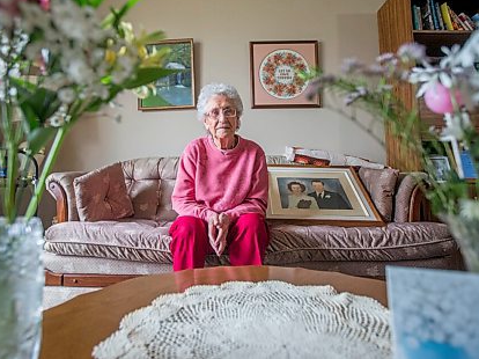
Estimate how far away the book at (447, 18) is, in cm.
255.7
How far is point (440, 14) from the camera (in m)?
2.560
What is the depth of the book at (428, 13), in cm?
255.9
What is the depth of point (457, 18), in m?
2.566
